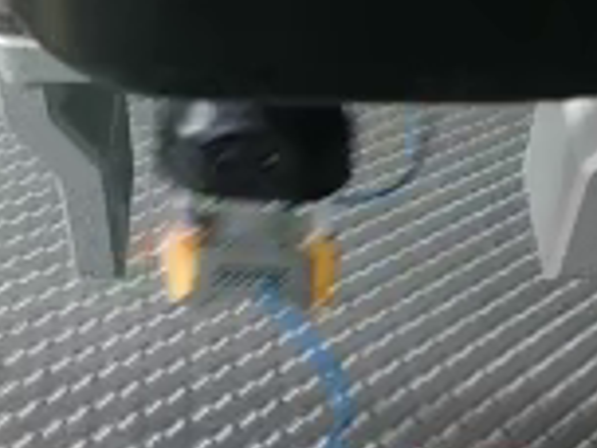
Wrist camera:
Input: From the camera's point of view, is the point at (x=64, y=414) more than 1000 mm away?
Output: no
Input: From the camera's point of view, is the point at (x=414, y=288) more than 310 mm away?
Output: yes
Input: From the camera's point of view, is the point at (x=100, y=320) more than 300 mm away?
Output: yes
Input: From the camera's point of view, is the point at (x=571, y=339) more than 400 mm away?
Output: yes
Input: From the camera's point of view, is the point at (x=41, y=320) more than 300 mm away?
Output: yes
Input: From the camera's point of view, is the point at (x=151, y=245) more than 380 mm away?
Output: yes
